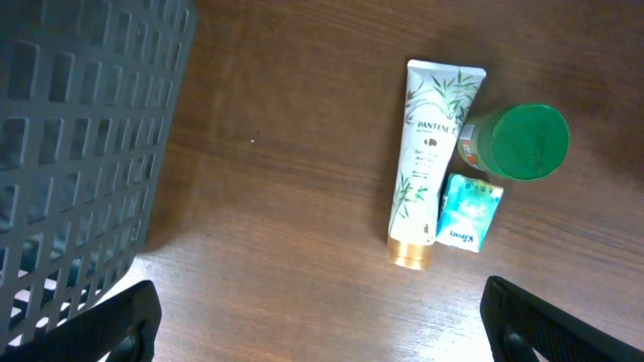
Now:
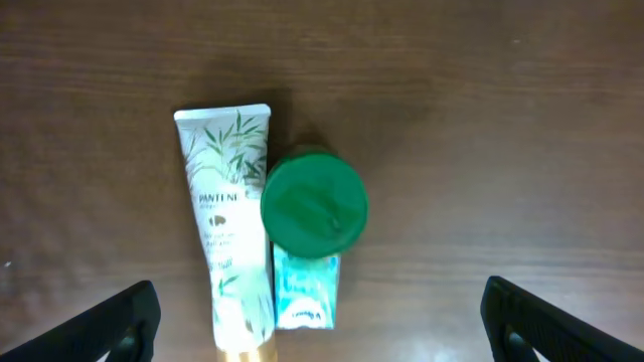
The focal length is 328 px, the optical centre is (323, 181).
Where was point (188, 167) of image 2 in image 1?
[412, 101]
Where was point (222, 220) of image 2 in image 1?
[435, 143]
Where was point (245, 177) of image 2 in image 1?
[456, 117]
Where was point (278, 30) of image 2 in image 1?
[501, 18]
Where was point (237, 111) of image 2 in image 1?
[459, 69]
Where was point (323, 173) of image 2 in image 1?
[544, 119]
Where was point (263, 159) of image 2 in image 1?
[468, 108]
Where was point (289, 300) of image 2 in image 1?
[454, 221]
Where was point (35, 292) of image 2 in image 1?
[262, 167]
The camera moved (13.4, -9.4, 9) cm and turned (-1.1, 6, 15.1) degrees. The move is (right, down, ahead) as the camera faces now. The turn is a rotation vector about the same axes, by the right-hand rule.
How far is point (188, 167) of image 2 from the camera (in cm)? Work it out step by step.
In image 1: (412, 101)
Lens distortion: small
With the camera's turn undone = (412, 101) rotated by (1.1, -6, -15.1) degrees = (353, 80)
Shift in x = 353 - 188 = 165 px
Pixels from centre = 353 - 323 = 30 px
Depth = (focal length × move right - pixels from centre × move ahead) / shift = (328 × 13.4 - 30 × 9) / 165 = (4395.2 - 270) / 165 = 4125.2 / 165 = 25.0 cm
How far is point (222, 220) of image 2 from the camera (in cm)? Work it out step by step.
In image 1: (435, 143)
Lens distortion: small
With the camera's turn undone = (435, 143) rotated by (1.1, -6, -15.1) degrees = (384, 115)
Shift in x = 384 - 222 = 162 px
Pixels from centre = 384 - 323 = 61 px
Depth = (focal length × move right - pixels from centre × move ahead) / shift = (328 × 13.4 - 61 × 9) / 162 = (4395.2 - 549) / 162 = 3846.2 / 162 = 23.7 cm
